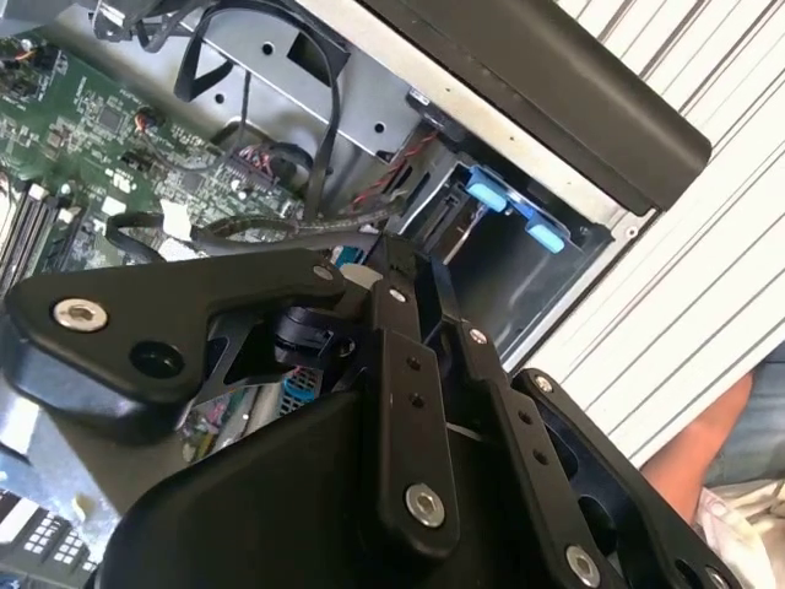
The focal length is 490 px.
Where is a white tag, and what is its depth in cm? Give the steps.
Location: (176, 214)
Edge pixels: (174, 202), (178, 238)
Apparent span = √((178 - 174)² + (238 - 202)²) = 36 px
True span ≈ 1.6 cm
Distance from the camera = focal length × true span / apparent span = 490 × 1.6 / 36 = 21.8 cm
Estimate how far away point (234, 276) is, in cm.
9.3
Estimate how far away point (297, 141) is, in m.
0.318
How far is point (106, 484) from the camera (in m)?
0.061
